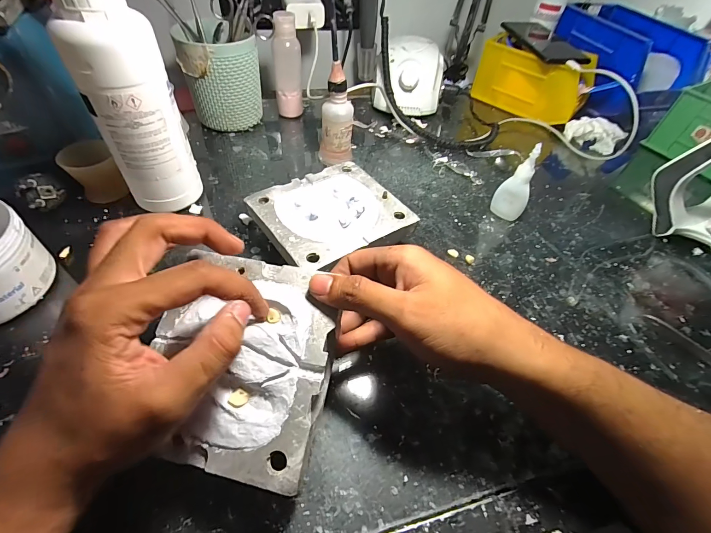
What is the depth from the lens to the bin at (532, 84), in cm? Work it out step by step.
Opposite edges: (480, 58), (580, 106)
Physical size across the view ~ 18.4 cm
Size in pixels = sqrt((580 - 480)**2 + (106 - 58)**2) = 111 px
Focal length ~ 340 px
Depth = focal length * physical size / size in pixels = 340 * 18.4 / 111 = 56.4 cm
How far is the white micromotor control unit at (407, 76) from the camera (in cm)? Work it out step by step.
Opposite edges: (409, 35), (410, 116)
Physical size across the view ~ 12.9 cm
Size in pixels = sqrt((410 - 409)**2 + (116 - 35)**2) = 81 px
Depth = focal length * physical size / size in pixels = 340 * 12.9 / 81 = 54.1 cm
